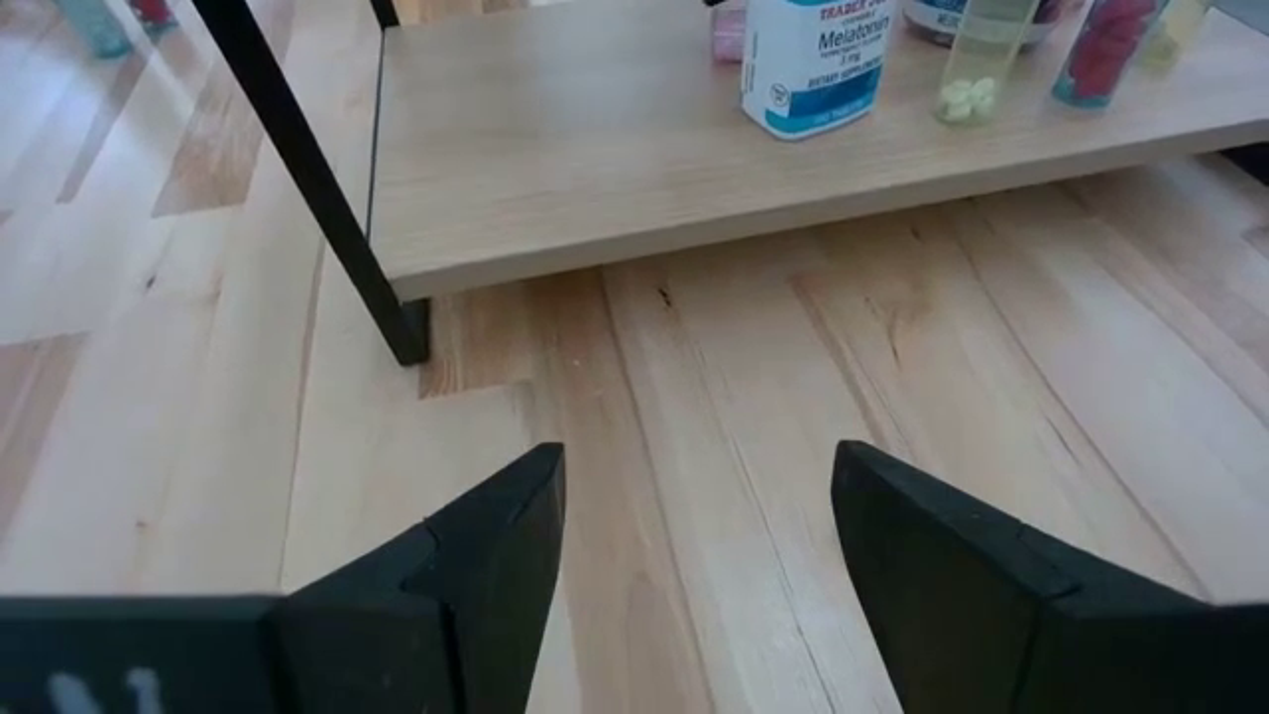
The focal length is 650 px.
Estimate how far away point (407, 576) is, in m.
0.063
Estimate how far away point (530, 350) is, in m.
0.257
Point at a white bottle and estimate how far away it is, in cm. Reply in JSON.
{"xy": [817, 40], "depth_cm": 22.7}
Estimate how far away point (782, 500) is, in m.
0.213
